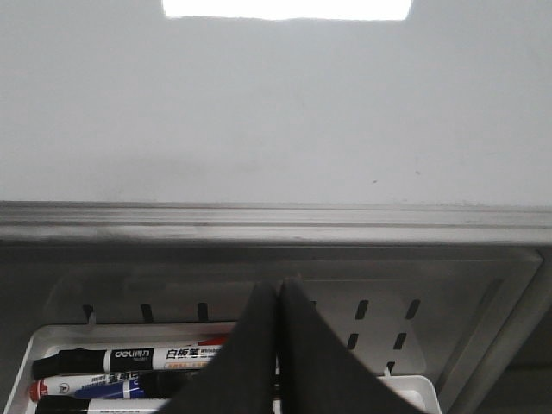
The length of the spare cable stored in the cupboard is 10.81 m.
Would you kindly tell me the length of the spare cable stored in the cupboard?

10.81 m

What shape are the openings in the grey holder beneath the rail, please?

Short, narrow slots

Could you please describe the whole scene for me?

A pale, glossy board with a bright reflection at the top fills the upper part of the view, with a metal rail along its lower edge. Below it is a grey slotted holder and a white tray containing several markers. A dark gripper reaches in from the bottom of the view.

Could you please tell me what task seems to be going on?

The gripper seems to be reaching for, or placing, a marker in the tray below the board.

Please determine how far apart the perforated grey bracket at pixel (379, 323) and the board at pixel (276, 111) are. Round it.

20 cm.

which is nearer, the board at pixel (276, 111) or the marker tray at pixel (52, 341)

The board.

